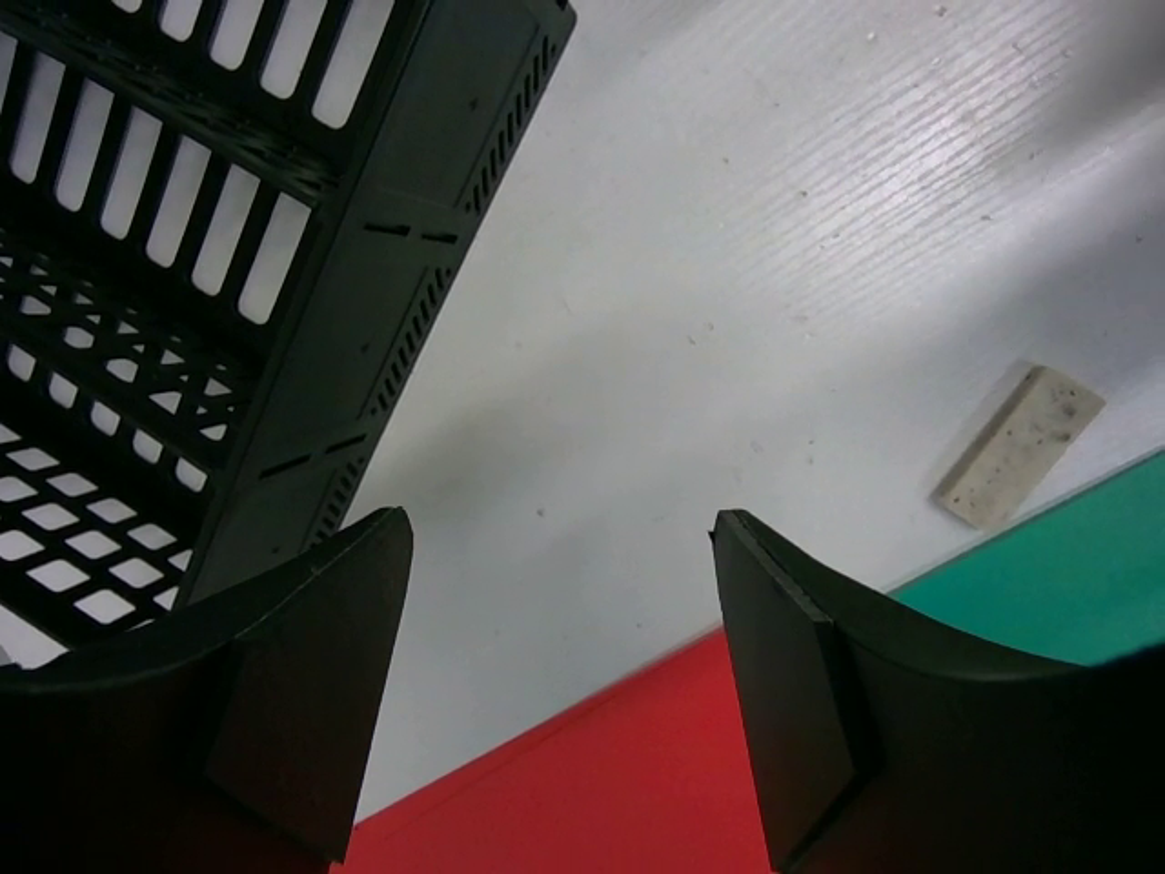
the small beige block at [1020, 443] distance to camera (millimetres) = 223
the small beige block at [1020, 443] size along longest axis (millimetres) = 55
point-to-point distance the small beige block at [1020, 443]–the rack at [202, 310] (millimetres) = 302
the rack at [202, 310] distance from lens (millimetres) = 283
